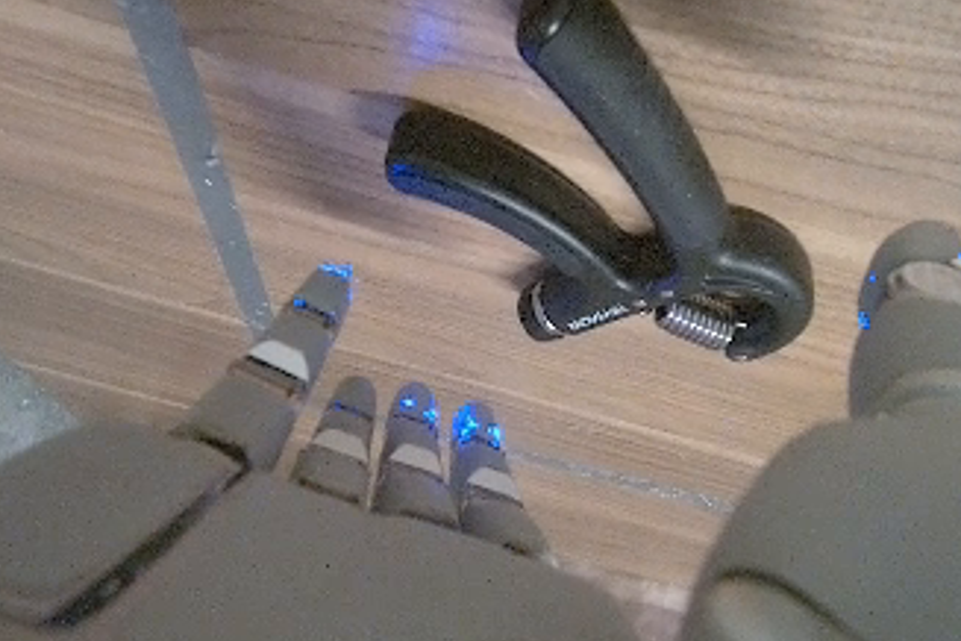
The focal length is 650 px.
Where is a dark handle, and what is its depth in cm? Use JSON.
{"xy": [583, 51], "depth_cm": 14.7}
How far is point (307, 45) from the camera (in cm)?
18.9
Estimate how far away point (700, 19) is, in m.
0.16
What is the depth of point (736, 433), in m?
0.35
